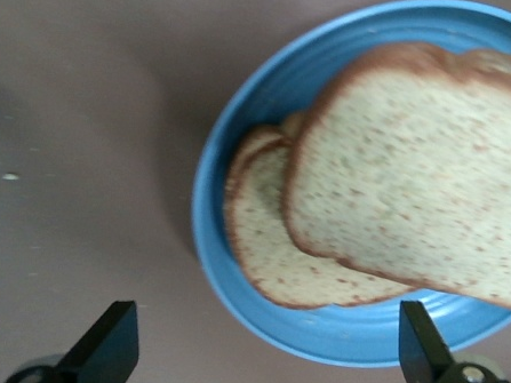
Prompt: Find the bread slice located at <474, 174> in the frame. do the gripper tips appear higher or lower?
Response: lower

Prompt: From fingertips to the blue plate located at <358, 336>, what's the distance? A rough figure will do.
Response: 0.11 m

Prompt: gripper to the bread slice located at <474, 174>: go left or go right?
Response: right

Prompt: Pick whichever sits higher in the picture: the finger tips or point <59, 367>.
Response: the finger tips

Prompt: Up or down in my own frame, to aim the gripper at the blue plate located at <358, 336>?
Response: down

